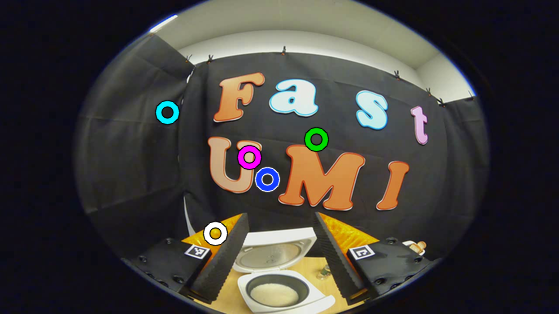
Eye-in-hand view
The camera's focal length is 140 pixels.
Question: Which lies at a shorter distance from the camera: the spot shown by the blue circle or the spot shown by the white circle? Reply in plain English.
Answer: The spot shown by the blue circle and the spot shown by the white circle differ in depth, and the closer of them is the spot shown by the white circle.

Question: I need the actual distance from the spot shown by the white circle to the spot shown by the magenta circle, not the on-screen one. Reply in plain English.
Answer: The vector from the spot shown by the white circle to the spot shown by the magenta circle has a length of 57.5 cm.

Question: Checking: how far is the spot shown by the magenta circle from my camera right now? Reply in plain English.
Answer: The camera sees the spot shown by the magenta circle at a depth of 65.8 cm.

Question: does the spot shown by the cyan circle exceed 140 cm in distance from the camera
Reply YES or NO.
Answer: NO

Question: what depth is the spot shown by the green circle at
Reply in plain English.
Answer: From where the picture was taken, the spot shown by the green circle is about 60.9 cm away.

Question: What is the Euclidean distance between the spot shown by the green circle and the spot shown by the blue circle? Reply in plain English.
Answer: Going straight from the spot shown by the green circle to the spot shown by the blue circle covers 30.9 cm.

